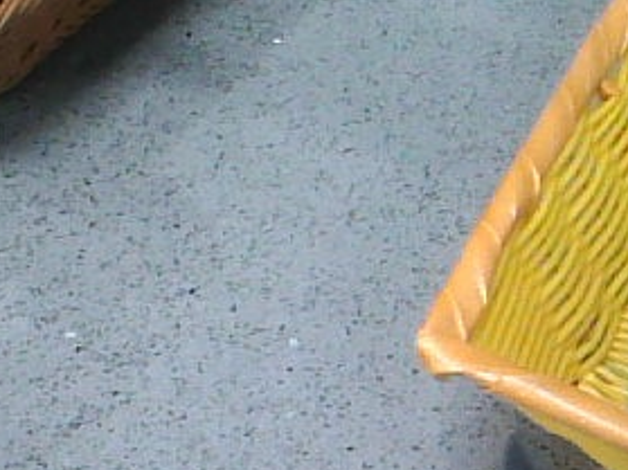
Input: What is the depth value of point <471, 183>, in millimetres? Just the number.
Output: 439
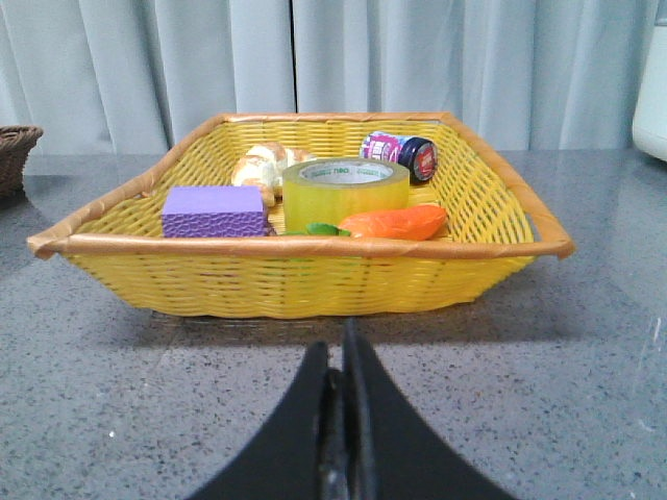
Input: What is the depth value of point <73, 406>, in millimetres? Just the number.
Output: 261
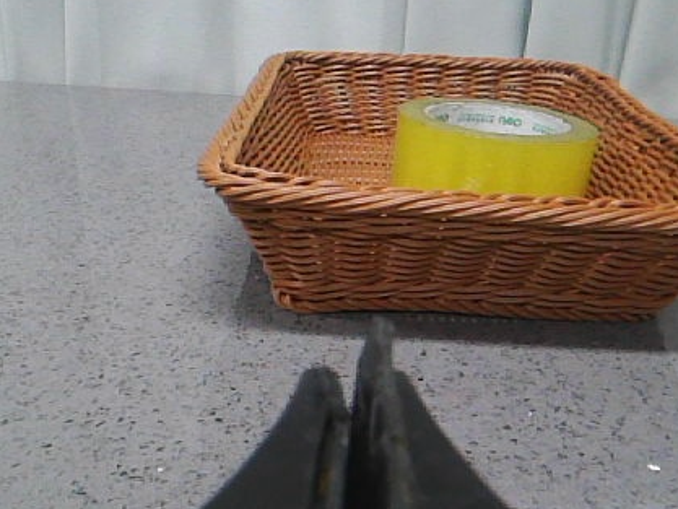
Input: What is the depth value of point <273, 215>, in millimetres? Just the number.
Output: 311
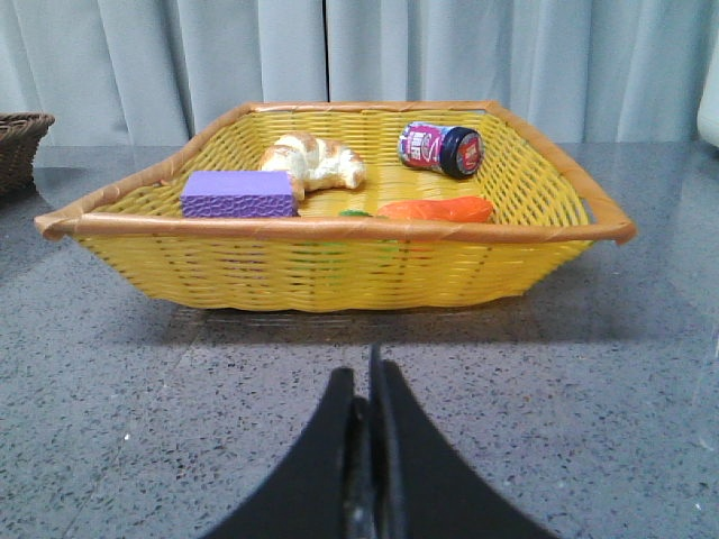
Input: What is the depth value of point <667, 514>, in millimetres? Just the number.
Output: 198
